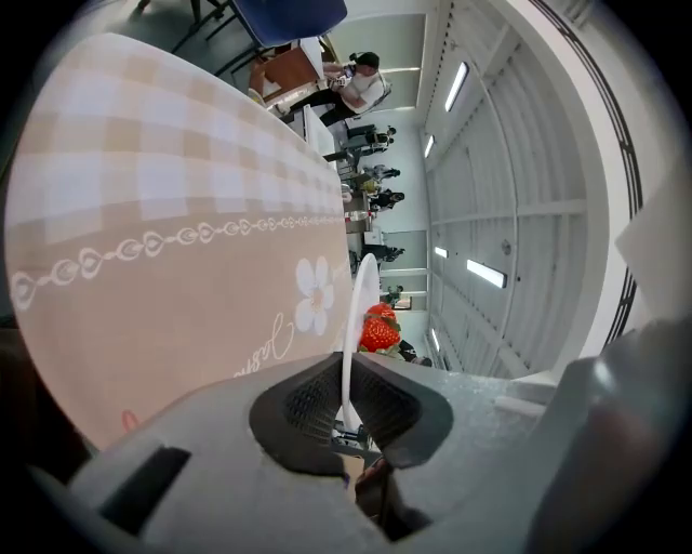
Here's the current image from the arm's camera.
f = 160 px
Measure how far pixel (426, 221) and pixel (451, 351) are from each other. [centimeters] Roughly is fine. 437cm.
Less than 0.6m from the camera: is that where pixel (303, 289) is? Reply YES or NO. YES.
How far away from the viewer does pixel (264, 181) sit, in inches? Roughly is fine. 8in.
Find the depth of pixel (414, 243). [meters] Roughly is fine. 5.53m.
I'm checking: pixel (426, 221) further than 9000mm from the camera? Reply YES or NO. NO.
